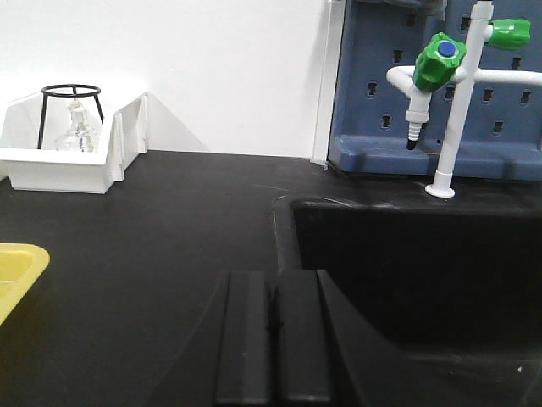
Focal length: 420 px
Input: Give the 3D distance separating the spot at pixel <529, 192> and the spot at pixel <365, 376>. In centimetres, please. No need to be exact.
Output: approximately 76 centimeters
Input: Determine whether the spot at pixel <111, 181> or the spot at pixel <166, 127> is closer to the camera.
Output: the spot at pixel <111, 181>
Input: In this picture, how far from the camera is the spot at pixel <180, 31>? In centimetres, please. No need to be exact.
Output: approximately 72 centimeters
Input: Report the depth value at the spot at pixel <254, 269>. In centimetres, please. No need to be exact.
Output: approximately 45 centimeters
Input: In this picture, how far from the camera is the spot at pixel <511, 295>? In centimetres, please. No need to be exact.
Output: approximately 68 centimeters
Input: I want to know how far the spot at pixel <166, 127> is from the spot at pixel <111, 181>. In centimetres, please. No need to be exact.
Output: approximately 20 centimeters
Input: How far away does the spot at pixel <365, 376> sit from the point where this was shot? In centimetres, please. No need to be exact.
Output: approximately 7 centimeters
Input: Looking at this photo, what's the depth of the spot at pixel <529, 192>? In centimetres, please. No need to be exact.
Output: approximately 70 centimeters
